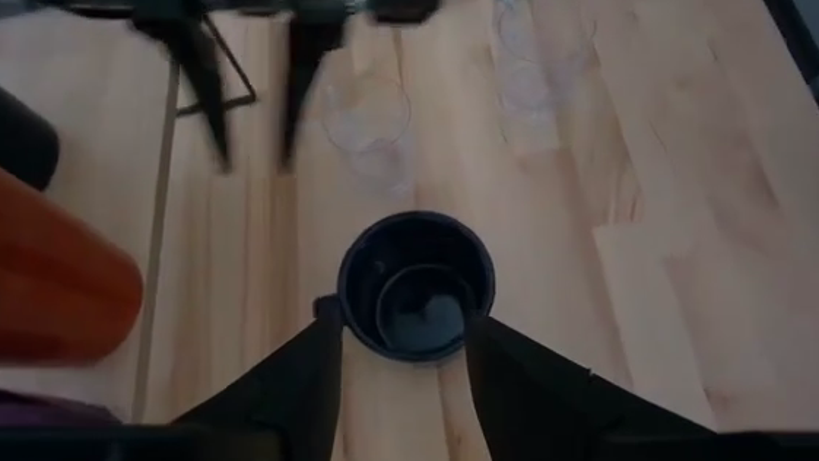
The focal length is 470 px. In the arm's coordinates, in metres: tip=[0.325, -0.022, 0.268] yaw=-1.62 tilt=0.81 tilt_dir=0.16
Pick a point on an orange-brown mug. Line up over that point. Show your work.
Orange-brown mug: pixel (21, 289)
Spot straight below the gripper: (462, 436)
Error right in the image ≈ -0.161 m
Error up in the image ≈ 0.040 m
Image right, in the arm's axes = (cos(yaw), sin(yaw)) = (cos(-1.62), sin(-1.62)) = (-0.049, -0.999)
Image up, in the arm's axes = (-sin(yaw), cos(yaw)) = (0.999, -0.049)
Move = error right · image right + error up · image up = -0.161 · (-0.049, -0.999) + 0.040 · (0.999, -0.049) = (0.048, 0.159) m
Goal = tip + move = (0.325, -0.022) + (0.048, 0.159) = (0.373, 0.137) m
Length of the move = √(0.048² + 0.159²) = 0.166 m
Already lined up (within 0.02 m)? 0.166 ≥ 0.02, so no
